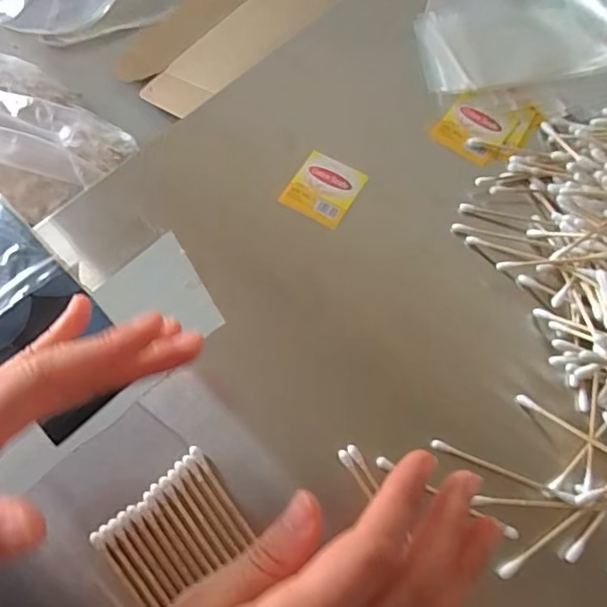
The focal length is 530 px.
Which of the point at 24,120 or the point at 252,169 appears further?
the point at 24,120

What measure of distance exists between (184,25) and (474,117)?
2.843 ft

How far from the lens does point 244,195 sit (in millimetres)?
358

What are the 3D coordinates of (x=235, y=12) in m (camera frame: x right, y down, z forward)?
(-0.131, -0.558, 1.009)

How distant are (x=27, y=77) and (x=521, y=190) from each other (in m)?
0.876

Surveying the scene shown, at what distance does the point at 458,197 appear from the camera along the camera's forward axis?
0.311m

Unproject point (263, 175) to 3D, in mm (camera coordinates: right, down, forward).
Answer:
(-26, -85, 349)

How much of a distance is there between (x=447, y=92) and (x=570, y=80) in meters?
0.077

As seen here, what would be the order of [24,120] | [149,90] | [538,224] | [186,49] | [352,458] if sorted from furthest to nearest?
1. [186,49]
2. [149,90]
3. [24,120]
4. [538,224]
5. [352,458]

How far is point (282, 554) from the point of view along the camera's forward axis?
18.8 centimetres

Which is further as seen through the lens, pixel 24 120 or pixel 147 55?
pixel 147 55

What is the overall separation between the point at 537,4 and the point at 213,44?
2.663 ft

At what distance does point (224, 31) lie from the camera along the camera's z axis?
1.024 m

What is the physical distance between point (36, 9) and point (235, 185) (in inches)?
36.74

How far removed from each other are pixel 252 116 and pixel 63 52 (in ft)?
2.736

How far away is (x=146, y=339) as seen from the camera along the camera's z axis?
20.4 cm

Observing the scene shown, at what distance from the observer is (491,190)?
1.012ft

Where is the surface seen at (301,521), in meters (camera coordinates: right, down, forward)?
(-0.001, 0.079, 0.191)

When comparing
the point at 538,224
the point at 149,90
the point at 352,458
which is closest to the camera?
the point at 352,458

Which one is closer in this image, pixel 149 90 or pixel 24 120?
pixel 24 120

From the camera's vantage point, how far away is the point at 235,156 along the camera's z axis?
0.343m

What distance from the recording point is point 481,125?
0.331 metres

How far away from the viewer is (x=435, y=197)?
12.20 inches
